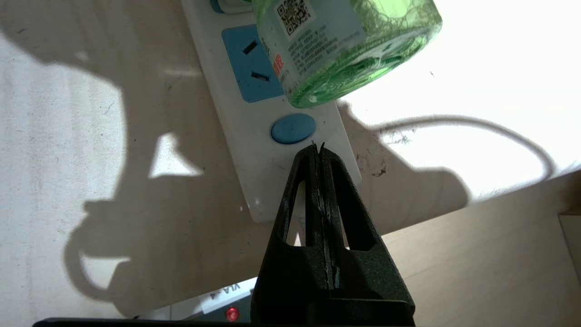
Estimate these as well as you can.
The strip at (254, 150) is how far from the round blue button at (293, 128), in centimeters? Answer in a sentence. A straight line from the round blue button at (293, 128) to the strip at (254, 150) would be 2.3 cm long.
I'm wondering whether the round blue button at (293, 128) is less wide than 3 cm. Yes
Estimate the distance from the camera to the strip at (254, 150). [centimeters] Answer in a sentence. The strip at (254, 150) lies at roughly 14.2 cm from the camera.
